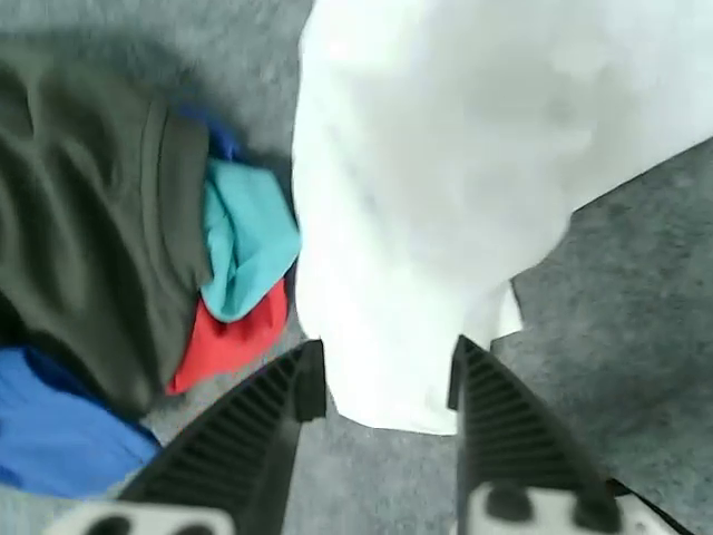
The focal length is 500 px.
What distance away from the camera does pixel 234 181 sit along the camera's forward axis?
0.714 ft

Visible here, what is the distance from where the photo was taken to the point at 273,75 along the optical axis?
0.235 meters

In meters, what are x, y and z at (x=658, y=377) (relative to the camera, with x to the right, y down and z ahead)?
(0.140, 0.050, 0.233)

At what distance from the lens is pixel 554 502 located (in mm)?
74

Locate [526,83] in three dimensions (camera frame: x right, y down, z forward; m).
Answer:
(0.071, -0.077, 0.211)

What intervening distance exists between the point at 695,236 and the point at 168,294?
231 millimetres

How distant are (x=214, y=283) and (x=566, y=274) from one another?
0.159 meters

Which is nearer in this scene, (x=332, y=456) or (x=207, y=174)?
(x=207, y=174)

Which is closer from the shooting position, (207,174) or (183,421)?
(207,174)

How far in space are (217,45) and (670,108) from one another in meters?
0.201

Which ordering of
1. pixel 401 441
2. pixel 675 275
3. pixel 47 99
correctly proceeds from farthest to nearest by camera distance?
pixel 401 441 > pixel 675 275 > pixel 47 99

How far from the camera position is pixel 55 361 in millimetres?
189

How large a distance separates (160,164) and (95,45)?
0.097 m

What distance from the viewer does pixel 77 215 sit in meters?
0.187

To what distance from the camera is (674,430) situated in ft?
0.772

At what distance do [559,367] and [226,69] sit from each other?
0.690 ft

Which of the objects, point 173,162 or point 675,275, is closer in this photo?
point 173,162

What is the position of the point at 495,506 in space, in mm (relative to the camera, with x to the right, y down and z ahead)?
(20, 35, 73)

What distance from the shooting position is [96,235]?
0.193m

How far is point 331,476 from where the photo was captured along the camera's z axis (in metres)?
0.264

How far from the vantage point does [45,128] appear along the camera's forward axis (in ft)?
0.606

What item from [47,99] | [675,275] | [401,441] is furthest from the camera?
[401,441]

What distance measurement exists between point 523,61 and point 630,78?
4.6 cm
